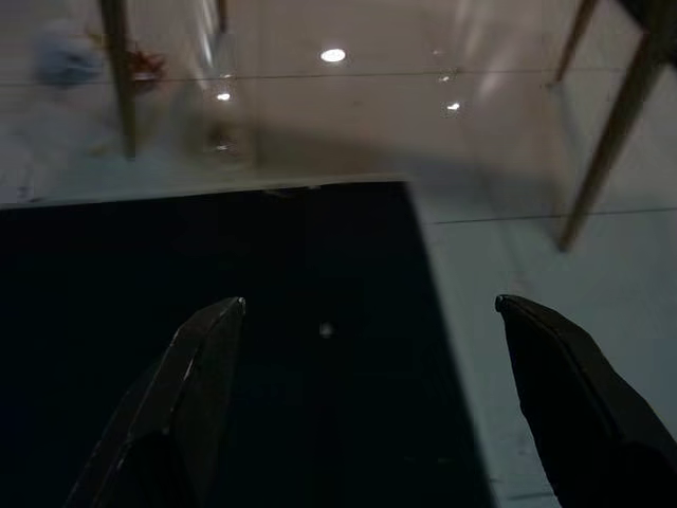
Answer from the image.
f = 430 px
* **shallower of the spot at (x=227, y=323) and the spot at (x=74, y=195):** spot at (x=227, y=323)
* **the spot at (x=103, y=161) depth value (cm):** 99
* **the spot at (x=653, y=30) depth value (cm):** 64
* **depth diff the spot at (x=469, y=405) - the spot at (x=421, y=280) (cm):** -12
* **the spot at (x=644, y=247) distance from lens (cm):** 93
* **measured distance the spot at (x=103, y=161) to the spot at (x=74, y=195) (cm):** 11
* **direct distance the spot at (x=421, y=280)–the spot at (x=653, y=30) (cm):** 54
